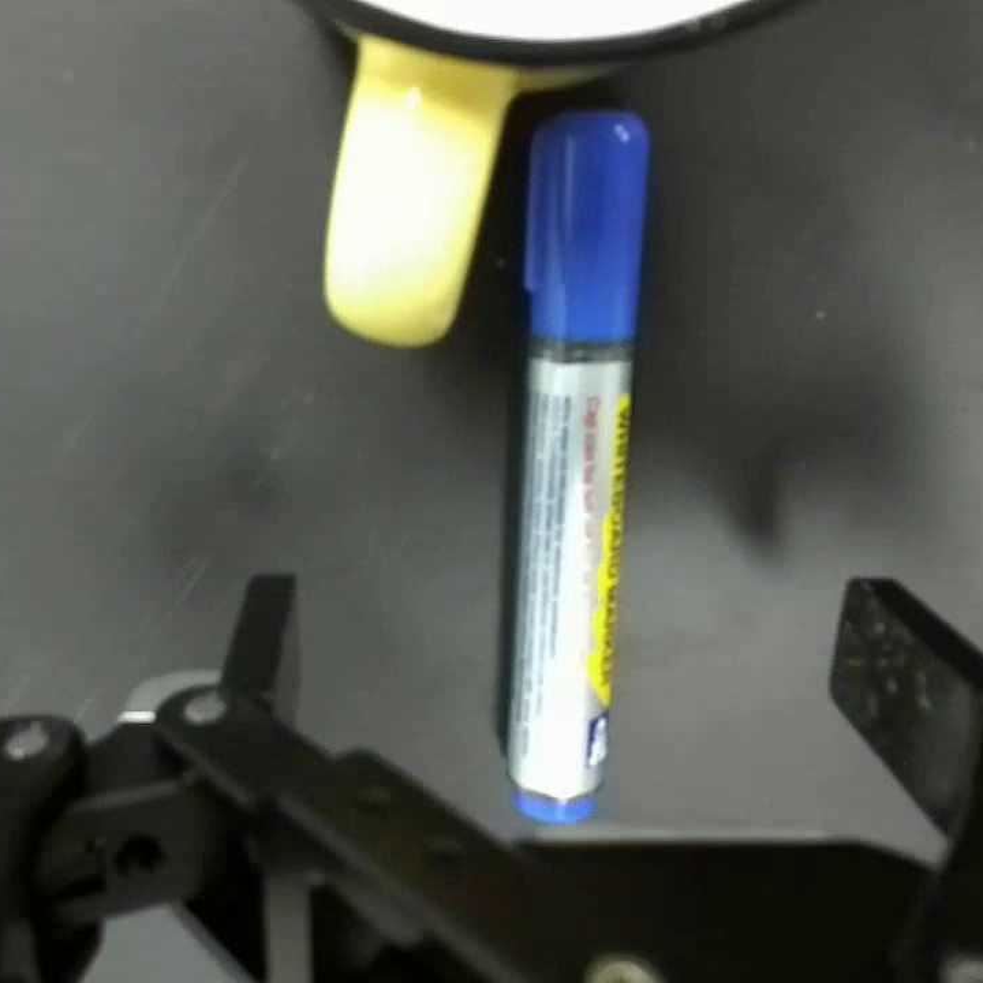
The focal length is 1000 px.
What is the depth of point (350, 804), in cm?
9.1
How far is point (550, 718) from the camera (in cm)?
18.4
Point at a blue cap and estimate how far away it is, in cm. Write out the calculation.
Pixel: (589, 145)
Endpoints: (578, 342), (592, 112)
Apparent size = sqrt((592 - 578)^2 + (342 - 112)^2) = 230 px
Physical size ≈ 3.5 cm
Depth = focal length * physical size / apparent size = 1000 * 3.5 / 230 = 15.2 cm
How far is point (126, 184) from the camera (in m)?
0.18
